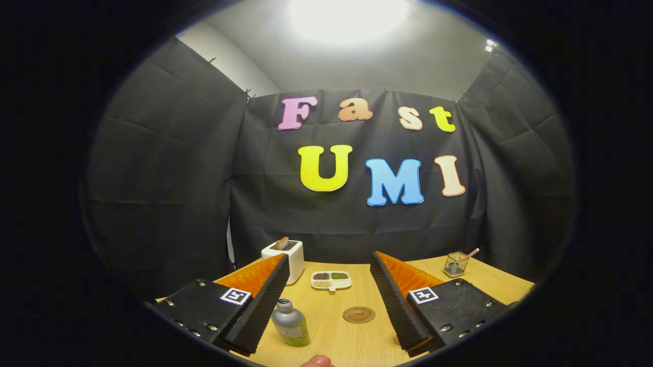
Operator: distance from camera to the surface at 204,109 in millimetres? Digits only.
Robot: 688
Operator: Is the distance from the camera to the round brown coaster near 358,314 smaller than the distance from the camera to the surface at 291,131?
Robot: yes
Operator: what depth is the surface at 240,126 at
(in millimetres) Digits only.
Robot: 1036
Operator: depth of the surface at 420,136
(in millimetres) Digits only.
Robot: 931
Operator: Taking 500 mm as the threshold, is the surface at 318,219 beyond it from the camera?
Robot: yes
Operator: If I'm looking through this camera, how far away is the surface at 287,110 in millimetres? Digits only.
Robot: 1047
